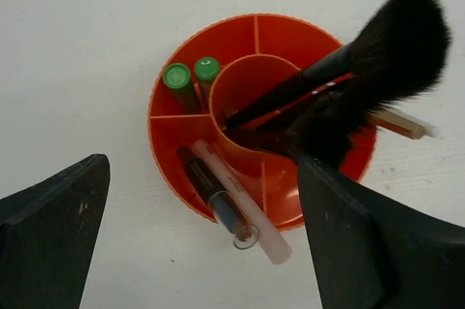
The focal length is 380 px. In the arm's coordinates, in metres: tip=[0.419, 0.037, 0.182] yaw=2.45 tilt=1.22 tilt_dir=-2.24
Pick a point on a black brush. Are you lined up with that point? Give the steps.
Black brush: pixel (404, 39)
Going straight down, the gripper lands at: (217, 194)
Offset right in the picture ≈ 0.078 m
Offset up in the picture ≈ 0.042 m
Picture right, in the arm's axes = (cos(yaw), sin(yaw)) = (cos(2.45), sin(2.45)) = (-0.770, 0.638)
Picture up, in the arm's axes = (-sin(yaw), cos(yaw)) = (-0.638, -0.770)
Move = offset right × picture right + offset up × picture up = 0.078 × (-0.770, 0.638) + 0.042 × (-0.638, -0.770) = (-0.087, 0.017) m
Goal = tip + move = (0.419, 0.037) + (-0.087, 0.017) = (0.332, 0.054) m
Length of the move = √((-0.087)² + 0.017²) = 0.089 m
Lined up (within 0.02 m)? 0.089 ≥ 0.02, so no
